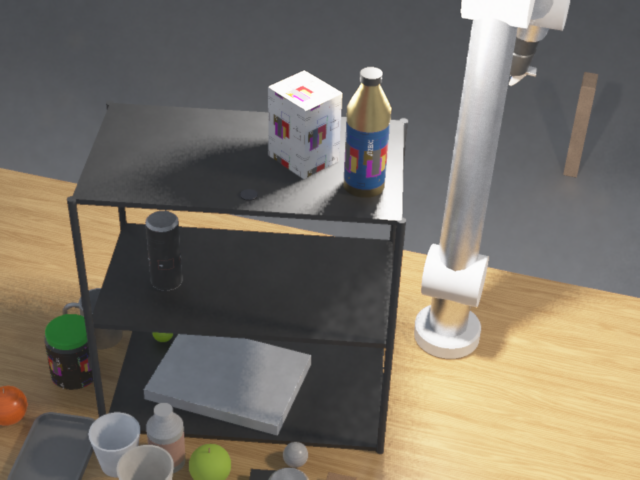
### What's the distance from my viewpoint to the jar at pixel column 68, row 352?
about 1.95 metres

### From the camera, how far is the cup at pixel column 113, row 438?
about 1.89 metres

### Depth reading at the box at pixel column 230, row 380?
about 2.00 metres

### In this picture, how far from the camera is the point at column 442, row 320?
about 2.08 metres

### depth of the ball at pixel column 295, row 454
about 1.87 metres

